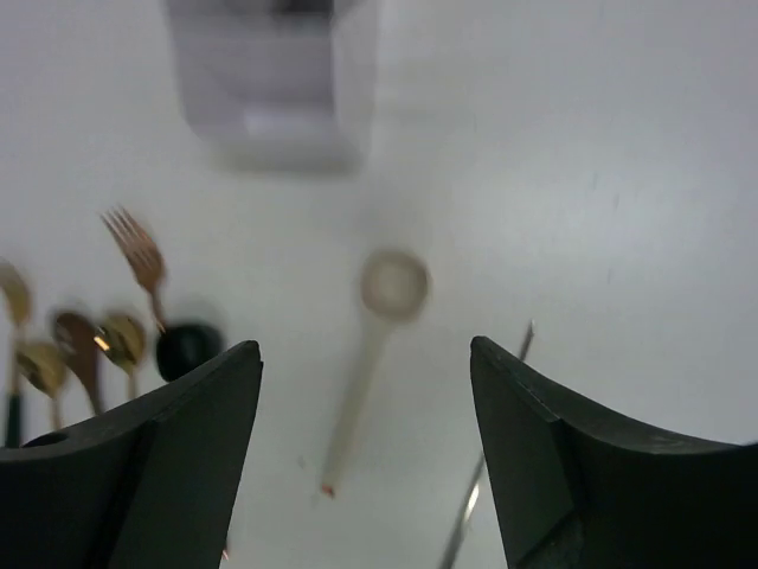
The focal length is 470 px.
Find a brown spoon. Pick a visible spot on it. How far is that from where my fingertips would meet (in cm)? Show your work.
Where the fingertips would meet: pixel (364, 348), depth ≈ 14.9 cm
Brown spoon: pixel (75, 332), depth ≈ 35.2 cm
Forward = object depth - fingertip depth = 35.2 - 14.9 = 20.3 cm
Right of the fingertips ≈ -22.7 cm
Down from the fingertips ≈ 1.5 cm
Straight-line distance = √(forward² + right² + down²) = √(20.3² + (-22.7)² + 1.5²) = 30.5 cm
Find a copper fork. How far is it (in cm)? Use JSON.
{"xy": [143, 255], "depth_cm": 34.8}
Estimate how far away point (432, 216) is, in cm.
31.1
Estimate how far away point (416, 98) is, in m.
0.313
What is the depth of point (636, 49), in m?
0.287
